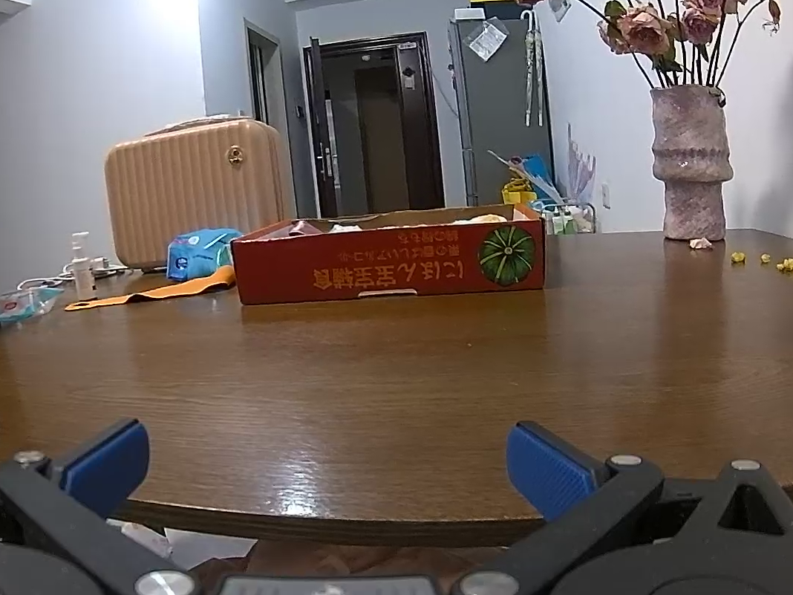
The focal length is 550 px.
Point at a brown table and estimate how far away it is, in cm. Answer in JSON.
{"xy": [366, 353], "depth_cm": 40.2}
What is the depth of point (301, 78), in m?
4.84
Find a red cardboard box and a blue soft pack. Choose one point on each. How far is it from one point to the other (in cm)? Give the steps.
Red cardboard box: pixel (392, 261), depth ≈ 55.5 cm
Blue soft pack: pixel (199, 255), depth ≈ 78.4 cm
Difference across the image ≈ 25.3 cm
Depth difference = 78.4 - 55.5 = 22.9 cm
Straight-line distance = sqrt(difference across the image^2 + depth difference^2) = sqrt(25.3^2 + 22.9^2) = 34.1 cm
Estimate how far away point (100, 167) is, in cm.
323.0
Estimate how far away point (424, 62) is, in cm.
469.3
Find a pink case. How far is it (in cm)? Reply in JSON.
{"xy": [199, 197], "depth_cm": 88.3}
